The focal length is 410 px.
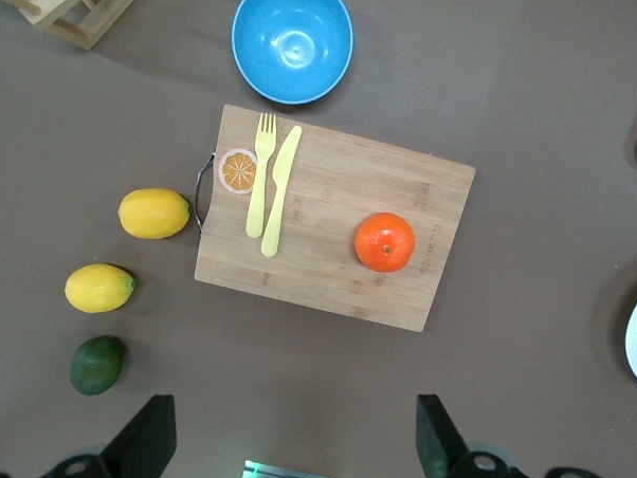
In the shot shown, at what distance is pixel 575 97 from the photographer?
515 millimetres

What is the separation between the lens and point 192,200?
0.552m

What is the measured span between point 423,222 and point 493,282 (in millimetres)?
139

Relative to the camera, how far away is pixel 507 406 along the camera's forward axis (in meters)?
0.618

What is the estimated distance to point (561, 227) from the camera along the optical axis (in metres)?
0.553

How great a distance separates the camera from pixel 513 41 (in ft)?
1.648

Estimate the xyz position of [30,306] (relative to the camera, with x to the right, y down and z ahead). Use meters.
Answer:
(-0.419, 0.098, 0.594)

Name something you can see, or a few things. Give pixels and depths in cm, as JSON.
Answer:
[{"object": "yellow knife", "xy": [280, 191], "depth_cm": 53.4}, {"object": "orange", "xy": [383, 242], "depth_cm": 49.2}, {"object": "bamboo cutting board", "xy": [330, 218], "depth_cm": 54.4}]

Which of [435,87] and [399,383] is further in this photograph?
[399,383]

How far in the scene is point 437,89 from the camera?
51.6 centimetres

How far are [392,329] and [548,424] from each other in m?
0.300

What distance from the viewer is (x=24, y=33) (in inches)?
20.05

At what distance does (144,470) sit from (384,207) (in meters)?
0.453

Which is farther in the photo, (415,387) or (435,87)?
(415,387)

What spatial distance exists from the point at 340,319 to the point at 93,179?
1.270ft

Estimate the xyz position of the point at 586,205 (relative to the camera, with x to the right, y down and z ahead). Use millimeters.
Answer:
(362, -45, 545)

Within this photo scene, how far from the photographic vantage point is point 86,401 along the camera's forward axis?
0.630 meters

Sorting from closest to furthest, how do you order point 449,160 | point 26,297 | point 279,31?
point 279,31
point 449,160
point 26,297
